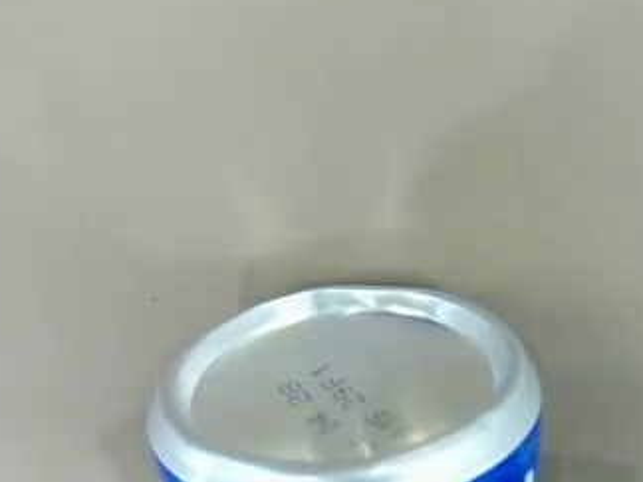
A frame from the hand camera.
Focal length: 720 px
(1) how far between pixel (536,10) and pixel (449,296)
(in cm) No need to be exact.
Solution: 5 cm
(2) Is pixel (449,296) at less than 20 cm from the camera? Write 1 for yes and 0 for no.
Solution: 1
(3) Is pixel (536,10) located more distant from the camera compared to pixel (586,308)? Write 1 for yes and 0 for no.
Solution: 0
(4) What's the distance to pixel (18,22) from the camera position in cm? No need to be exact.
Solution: 11 cm
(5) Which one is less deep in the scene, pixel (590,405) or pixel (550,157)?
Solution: pixel (550,157)
